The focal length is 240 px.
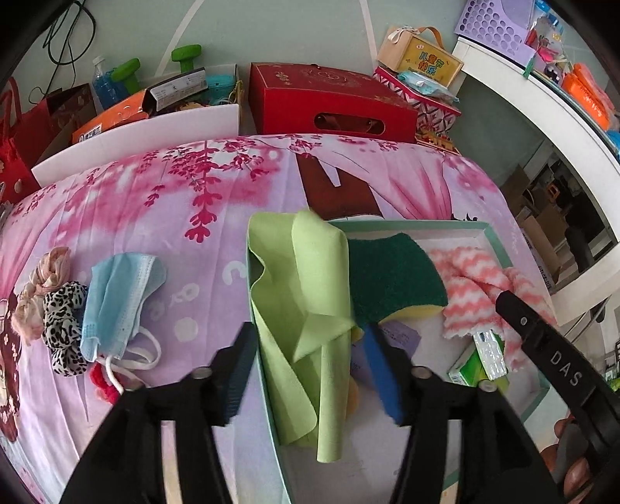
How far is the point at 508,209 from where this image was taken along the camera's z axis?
1.101 ft

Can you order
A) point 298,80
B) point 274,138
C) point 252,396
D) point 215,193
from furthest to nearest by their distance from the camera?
point 298,80 > point 274,138 > point 215,193 > point 252,396

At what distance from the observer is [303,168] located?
269 millimetres

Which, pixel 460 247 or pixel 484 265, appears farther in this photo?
pixel 460 247

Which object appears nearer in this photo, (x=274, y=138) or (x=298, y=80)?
(x=274, y=138)

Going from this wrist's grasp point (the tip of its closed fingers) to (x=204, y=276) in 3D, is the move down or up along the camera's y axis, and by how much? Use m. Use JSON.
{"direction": "up", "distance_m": 0.027}

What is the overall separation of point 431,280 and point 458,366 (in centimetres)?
8.0

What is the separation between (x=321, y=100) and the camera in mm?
343

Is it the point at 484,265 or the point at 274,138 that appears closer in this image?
the point at 484,265

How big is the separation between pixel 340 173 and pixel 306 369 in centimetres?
23.0

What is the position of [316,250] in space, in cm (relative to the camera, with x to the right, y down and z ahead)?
(0.5, -1.0, 14.2)

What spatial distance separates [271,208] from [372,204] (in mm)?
113

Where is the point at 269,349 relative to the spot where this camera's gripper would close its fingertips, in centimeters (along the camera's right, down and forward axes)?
(-2.3, 1.4, 0.4)

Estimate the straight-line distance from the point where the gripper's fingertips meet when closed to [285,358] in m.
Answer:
0.023

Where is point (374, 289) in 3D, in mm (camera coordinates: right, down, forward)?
(43, 15, 150)

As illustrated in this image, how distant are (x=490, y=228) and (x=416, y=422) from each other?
0.298m

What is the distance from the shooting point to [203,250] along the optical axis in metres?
0.194

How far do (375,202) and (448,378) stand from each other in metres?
0.200

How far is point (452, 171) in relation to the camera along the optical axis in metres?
0.341

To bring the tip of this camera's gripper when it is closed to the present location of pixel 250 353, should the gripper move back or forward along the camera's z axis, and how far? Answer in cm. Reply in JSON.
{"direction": "back", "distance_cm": 3.5}

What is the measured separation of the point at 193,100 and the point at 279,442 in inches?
20.10

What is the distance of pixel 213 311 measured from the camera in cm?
16.9

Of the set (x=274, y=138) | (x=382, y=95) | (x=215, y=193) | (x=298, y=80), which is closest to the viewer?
(x=215, y=193)

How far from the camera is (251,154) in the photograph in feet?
0.876

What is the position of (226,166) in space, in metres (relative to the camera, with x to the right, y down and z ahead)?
(-0.096, -0.116, 0.249)

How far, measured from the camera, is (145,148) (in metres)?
0.259

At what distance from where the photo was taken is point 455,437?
0.457 ft
